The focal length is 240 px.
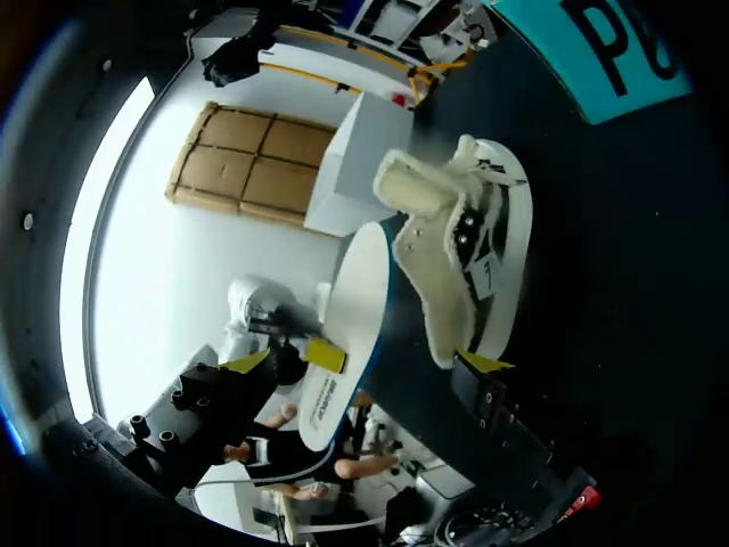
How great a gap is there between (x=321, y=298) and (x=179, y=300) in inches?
39.05

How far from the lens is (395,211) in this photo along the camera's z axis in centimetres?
48.1

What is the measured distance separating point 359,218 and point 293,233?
3.621 ft

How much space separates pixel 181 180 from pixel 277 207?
29.23 inches

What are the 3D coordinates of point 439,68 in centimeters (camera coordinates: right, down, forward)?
(68.9, -187.6, 157.9)

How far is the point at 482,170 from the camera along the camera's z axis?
0.631 feet

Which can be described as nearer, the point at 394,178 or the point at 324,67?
the point at 394,178

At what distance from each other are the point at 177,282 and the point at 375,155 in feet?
5.01

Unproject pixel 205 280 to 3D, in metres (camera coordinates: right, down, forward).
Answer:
(-1.042, 0.066, 1.333)

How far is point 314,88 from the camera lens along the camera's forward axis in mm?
1596

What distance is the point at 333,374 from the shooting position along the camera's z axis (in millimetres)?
213

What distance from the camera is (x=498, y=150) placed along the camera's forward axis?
0.20m

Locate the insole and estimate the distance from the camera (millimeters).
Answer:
[347,332], 220 millimeters

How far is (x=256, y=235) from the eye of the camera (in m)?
1.48

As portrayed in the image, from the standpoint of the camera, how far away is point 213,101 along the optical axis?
48.29 inches

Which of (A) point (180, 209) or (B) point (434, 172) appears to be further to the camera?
(A) point (180, 209)

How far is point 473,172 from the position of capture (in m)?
0.19

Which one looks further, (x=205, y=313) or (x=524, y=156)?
(x=205, y=313)

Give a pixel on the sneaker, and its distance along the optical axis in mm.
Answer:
[456, 244], 174 mm
